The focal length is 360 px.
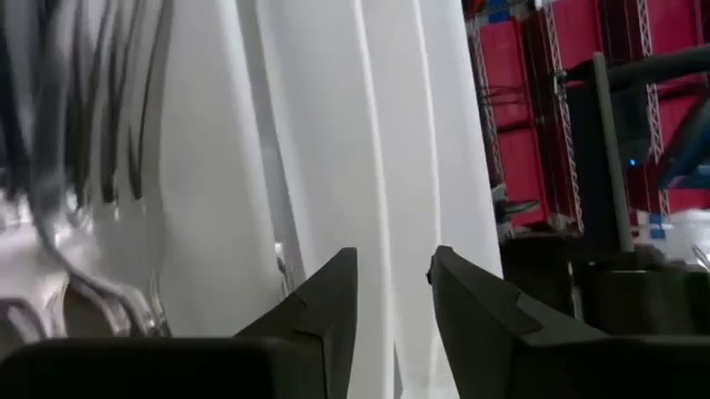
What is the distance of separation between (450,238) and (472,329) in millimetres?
160

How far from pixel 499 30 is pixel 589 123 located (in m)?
1.463

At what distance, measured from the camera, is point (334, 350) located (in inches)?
2.65

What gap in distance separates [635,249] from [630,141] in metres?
0.568

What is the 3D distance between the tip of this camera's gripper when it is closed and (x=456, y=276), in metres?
0.030

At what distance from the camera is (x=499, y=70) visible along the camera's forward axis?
1873 mm

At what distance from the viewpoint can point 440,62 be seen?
0.221m

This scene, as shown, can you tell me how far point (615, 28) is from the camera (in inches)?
62.14

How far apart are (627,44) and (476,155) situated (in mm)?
1843

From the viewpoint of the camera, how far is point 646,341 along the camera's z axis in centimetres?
3.5

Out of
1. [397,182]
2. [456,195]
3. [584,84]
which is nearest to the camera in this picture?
[397,182]

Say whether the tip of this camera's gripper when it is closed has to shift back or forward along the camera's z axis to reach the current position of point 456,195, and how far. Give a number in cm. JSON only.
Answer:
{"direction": "forward", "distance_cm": 12.2}

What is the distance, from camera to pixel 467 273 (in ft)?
0.277

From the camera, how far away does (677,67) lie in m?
0.665

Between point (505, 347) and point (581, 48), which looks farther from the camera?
point (581, 48)

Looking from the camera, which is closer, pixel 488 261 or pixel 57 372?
pixel 57 372

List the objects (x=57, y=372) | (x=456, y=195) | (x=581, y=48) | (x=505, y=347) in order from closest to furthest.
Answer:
(x=57, y=372), (x=505, y=347), (x=456, y=195), (x=581, y=48)

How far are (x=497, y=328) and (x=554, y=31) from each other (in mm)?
2052

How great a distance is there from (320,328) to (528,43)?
206.0cm

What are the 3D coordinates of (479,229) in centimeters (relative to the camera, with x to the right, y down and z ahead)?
(8.0, 1.8, 23.5)

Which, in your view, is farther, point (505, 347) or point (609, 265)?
point (609, 265)

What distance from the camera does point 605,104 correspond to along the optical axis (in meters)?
0.658

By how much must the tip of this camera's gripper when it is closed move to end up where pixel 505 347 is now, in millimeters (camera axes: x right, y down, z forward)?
(15, 6, -48)

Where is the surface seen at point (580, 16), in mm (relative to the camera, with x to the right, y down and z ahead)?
(1030, -864, 1643)

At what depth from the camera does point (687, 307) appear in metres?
0.210

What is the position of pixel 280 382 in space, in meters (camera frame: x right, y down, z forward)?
(-0.008, 0.019, 0.037)

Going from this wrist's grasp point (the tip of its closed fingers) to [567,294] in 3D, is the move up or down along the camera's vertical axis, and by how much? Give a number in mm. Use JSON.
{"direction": "down", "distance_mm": 48}
